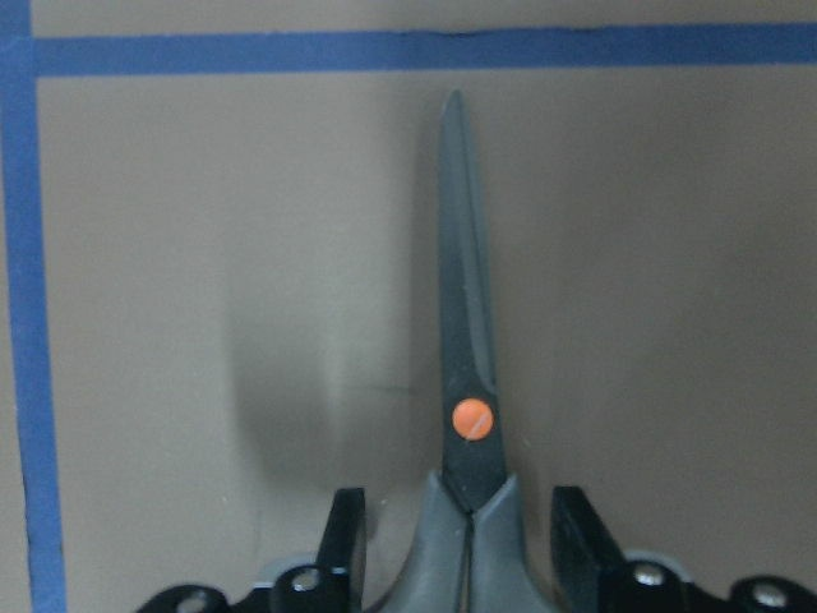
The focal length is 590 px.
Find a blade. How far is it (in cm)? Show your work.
Pixel: (472, 459)
Opposite edges: (444, 111), (477, 507)
Apparent span = sqrt((477 - 444)^2 + (507 - 111)^2) = 397 px
Physical span: about 9.9 cm
Distance = focal length * physical span / apparent span = 590 * 9.9 / 397 = 14.7 cm
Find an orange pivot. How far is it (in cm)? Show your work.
Pixel: (472, 415)
Opposite edges: (452, 419), (493, 419)
Apparent span = 493 - 452 = 41 px
Physical span: about 1.0 cm
Distance = focal length * physical span / apparent span = 590 * 1.0 / 41 = 14.4 cm
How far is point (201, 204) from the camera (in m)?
0.15
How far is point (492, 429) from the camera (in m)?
0.15
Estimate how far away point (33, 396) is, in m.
0.16
